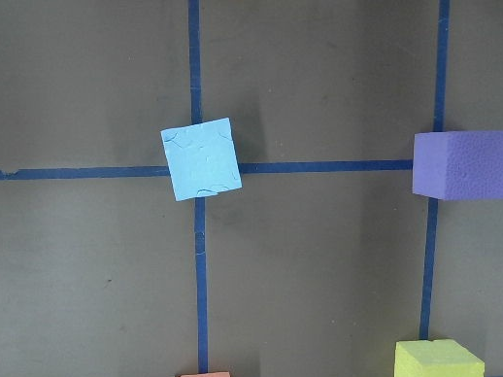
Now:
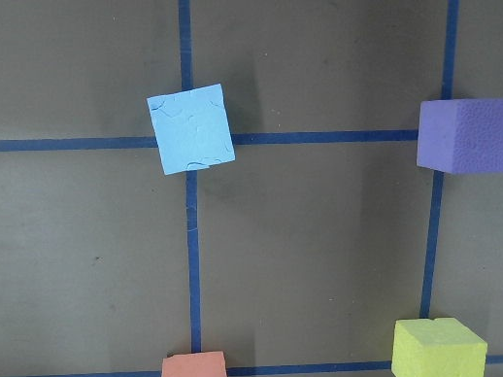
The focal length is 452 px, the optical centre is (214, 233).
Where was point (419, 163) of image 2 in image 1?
[414, 191]
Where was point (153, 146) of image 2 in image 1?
[166, 174]
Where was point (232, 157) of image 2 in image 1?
[239, 185]
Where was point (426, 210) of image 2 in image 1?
[423, 235]
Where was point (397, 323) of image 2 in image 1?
[398, 344]
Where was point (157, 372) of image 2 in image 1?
out of view
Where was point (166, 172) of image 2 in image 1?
[177, 198]
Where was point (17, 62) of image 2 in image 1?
[40, 98]
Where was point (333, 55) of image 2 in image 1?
[332, 92]
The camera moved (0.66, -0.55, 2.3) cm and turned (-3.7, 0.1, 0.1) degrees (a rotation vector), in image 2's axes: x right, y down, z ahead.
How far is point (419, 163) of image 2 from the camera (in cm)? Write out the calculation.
Match in image 1: (414, 191)
Lens distortion: small
Without the rotation = (414, 191) rotated by (3.7, -0.1, -0.1) degrees = (415, 161)
Disparity in x = 415 − 419 = -4 px, too small to triangulate
Estimated depth ≈ 42.4 cm
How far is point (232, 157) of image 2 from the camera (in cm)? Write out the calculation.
Match in image 1: (239, 185)
Lens distortion: small
Without the rotation = (239, 185) rotated by (3.7, -0.1, -0.1) degrees = (238, 155)
Disparity in x = 238 − 232 = 6 px, too small to triangulate
Estimated depth ≈ 36.1 cm
